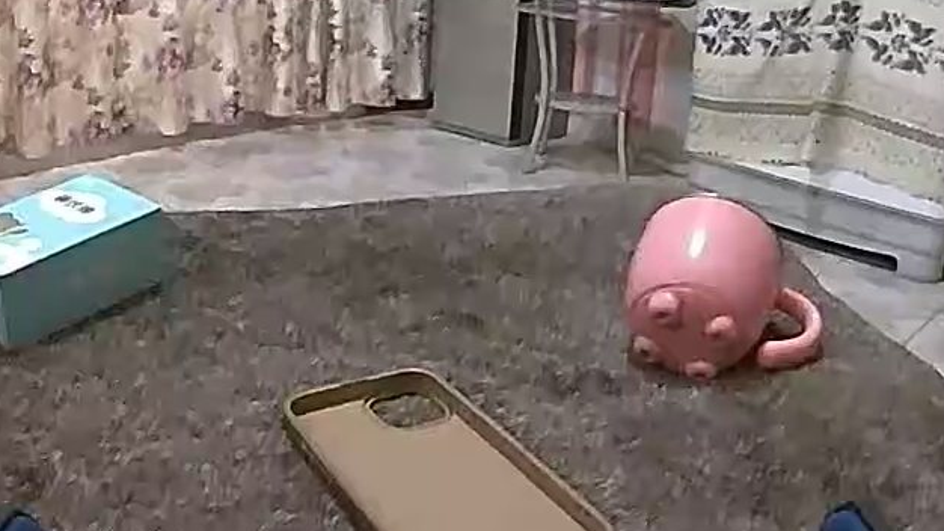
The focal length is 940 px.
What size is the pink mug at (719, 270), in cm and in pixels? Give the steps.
Actual size ~ 8.7 cm
Edges: (712, 195), (730, 370)
Apparent size = sqrt((730 - 712)**2 + (370 - 195)**2) = 176 px
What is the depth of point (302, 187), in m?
2.413
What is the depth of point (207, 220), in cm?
56.7
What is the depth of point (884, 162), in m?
1.962
